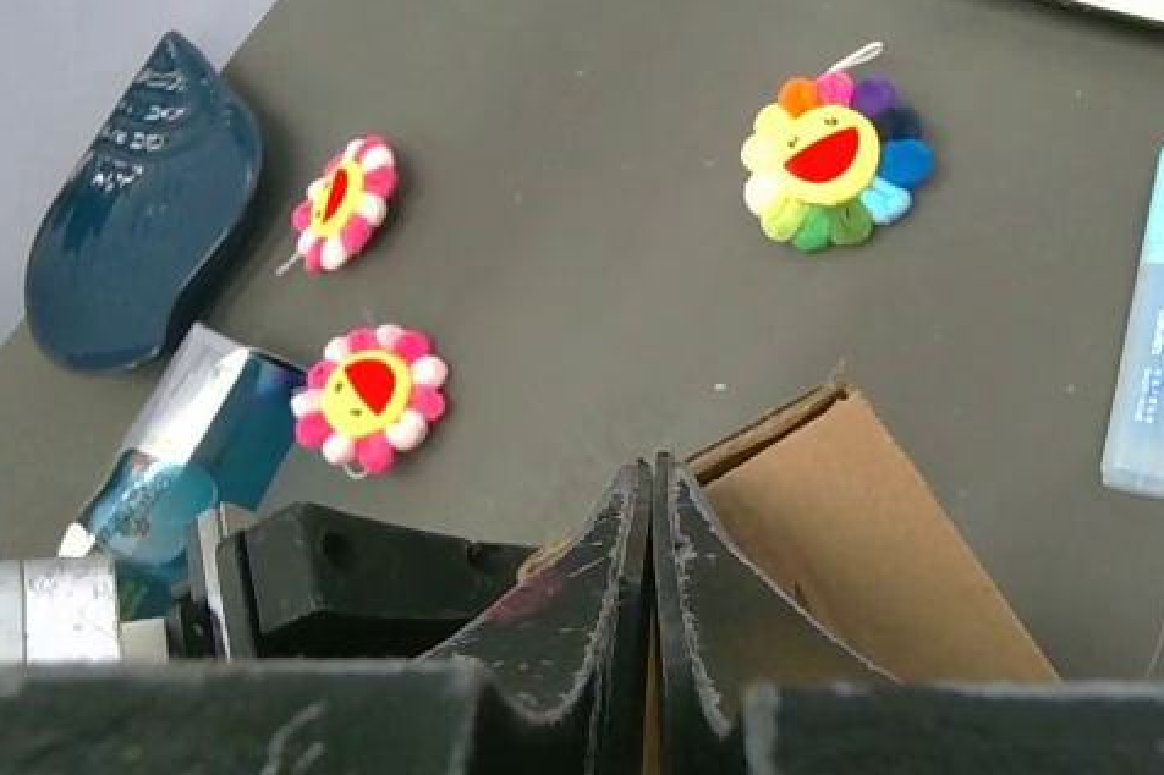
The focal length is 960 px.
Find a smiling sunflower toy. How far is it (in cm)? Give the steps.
Position in the image: (835, 155)
Edges: (747, 201), (915, 116)
Apparent size = √((915 - 747)² + (201 - 116)²) = 188 px
Real size ≈ 7.0 cm
Distance from the camera = focal length × real size / apparent size = 960 × 7.0 / 188 = 35.7 cm
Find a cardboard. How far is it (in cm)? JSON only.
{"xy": [817, 492], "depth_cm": 14.4}
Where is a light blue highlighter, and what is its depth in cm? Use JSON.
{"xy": [1150, 441], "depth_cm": 28.4}
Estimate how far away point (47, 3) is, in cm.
53.0
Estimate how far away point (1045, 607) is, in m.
0.290
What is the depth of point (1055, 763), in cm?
3.2
